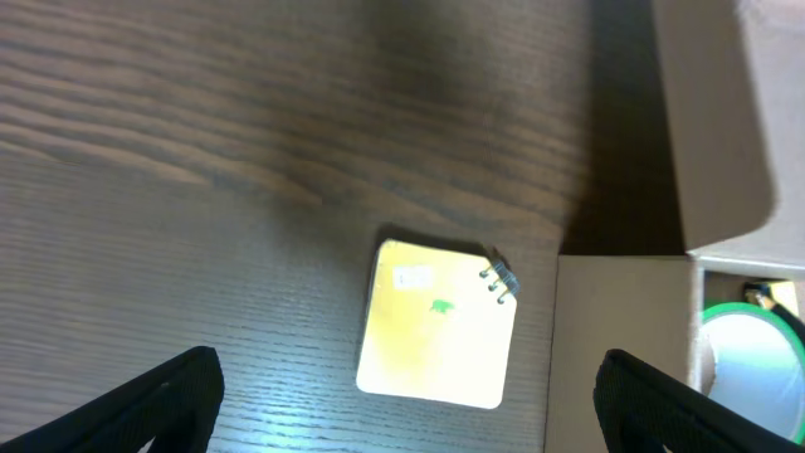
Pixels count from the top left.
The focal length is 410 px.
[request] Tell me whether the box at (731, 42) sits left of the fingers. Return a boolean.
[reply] False
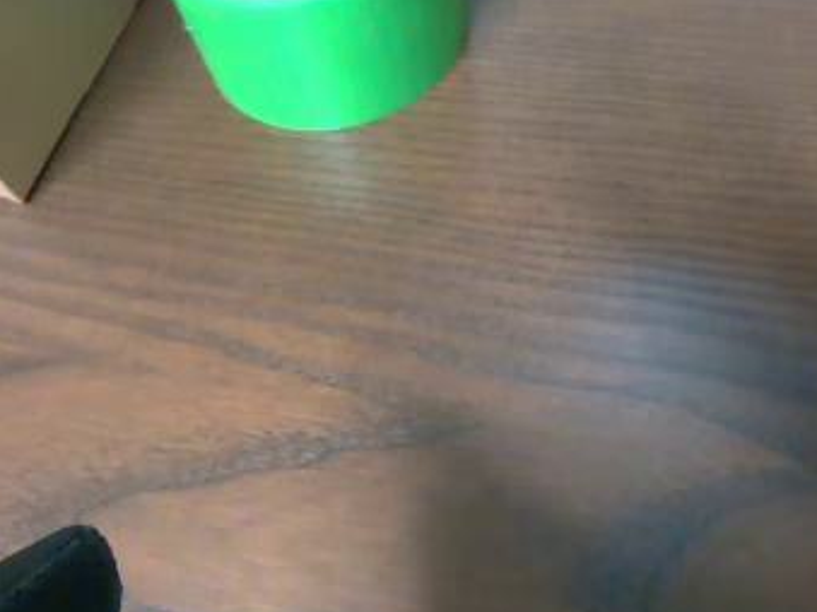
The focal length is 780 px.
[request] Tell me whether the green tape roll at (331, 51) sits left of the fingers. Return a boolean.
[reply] True
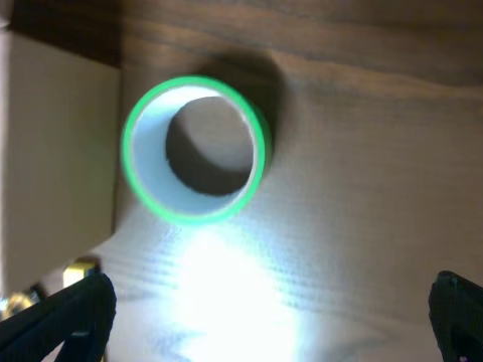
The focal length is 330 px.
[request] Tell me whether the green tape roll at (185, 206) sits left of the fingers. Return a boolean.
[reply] True
